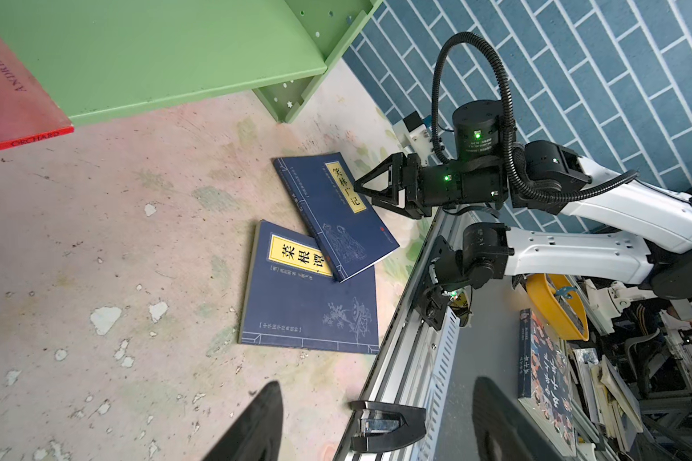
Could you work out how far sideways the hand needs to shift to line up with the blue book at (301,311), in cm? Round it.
Close to 9 centimetres left.

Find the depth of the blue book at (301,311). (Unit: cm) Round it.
That's 35 centimetres.

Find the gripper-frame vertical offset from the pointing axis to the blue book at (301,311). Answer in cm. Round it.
Move the gripper 16 centimetres down.

